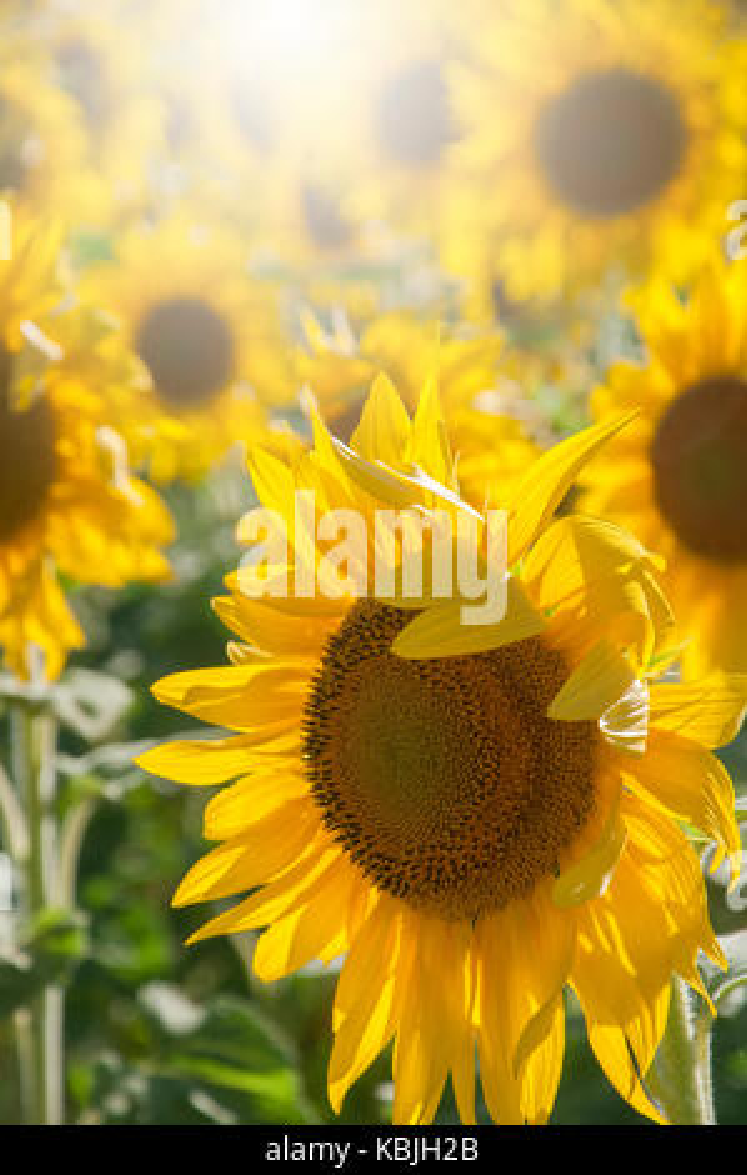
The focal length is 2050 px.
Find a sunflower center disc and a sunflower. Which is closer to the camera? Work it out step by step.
Sunflower center disc: pixel (445, 766), depth ≈ 88.3 cm
Sunflower: pixel (191, 343), depth ≈ 170.4 cm
Comparison: 88.3 < 170.4
Closer to the camera: sunflower center disc
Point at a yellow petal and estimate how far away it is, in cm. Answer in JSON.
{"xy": [211, 758], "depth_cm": 93.4}
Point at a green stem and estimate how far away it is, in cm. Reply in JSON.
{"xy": [38, 898], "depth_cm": 125.5}
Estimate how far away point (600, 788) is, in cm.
86.1
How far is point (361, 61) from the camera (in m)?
1.83
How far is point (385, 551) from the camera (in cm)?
88.8
